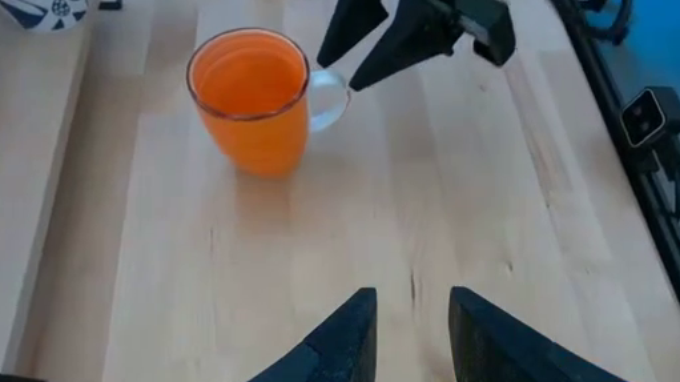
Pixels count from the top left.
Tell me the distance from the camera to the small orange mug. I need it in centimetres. 34.8 centimeters.
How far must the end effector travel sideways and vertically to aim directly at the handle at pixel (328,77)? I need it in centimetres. Left: 4.9 centimeters, up: 5.1 centimeters.
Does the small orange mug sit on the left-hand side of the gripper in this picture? Yes.
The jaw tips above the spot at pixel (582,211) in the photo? No.
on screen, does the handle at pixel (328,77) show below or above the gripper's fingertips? Above.
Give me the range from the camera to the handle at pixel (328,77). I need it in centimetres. 37.7 centimeters.
